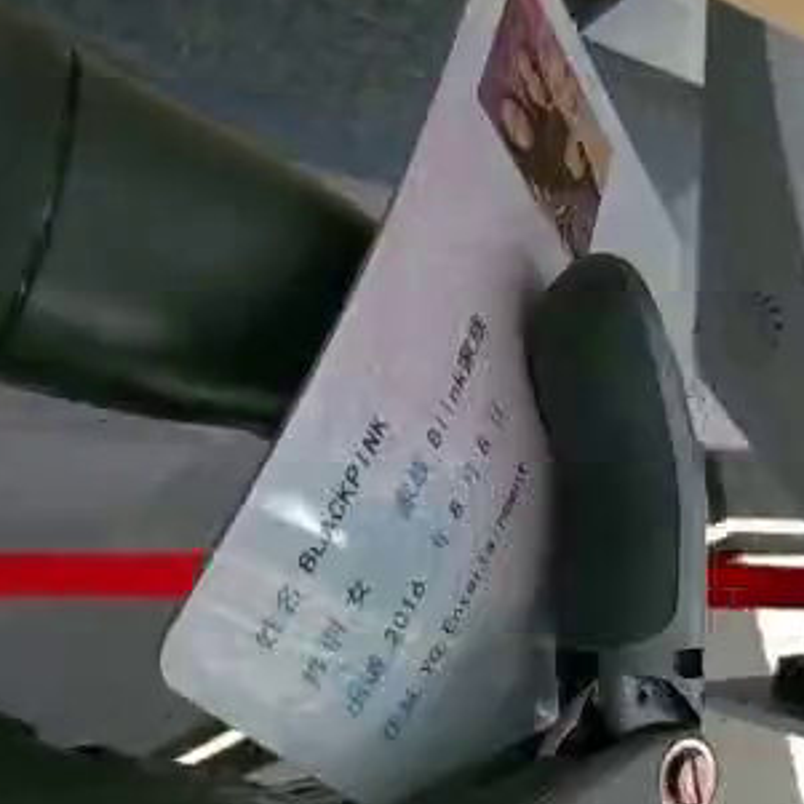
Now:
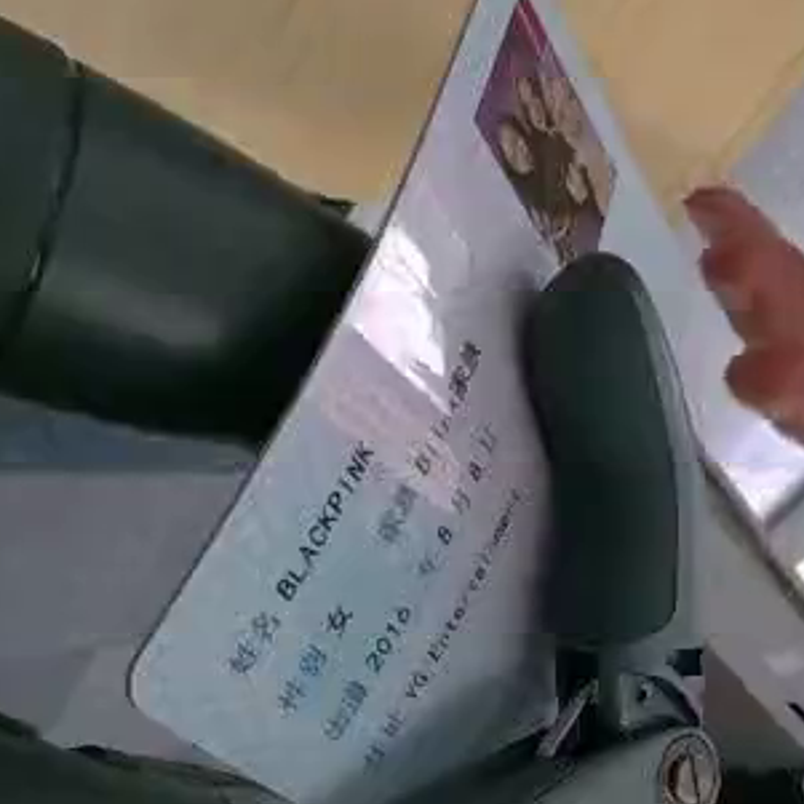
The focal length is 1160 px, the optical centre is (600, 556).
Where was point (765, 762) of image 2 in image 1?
out of view
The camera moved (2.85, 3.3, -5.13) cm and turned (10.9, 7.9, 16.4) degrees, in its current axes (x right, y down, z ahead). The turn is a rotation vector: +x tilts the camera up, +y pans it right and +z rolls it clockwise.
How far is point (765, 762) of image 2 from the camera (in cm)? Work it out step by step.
Same point in image 1: out of view, so can't triangulate
Estimated depth ~ 124.4 cm
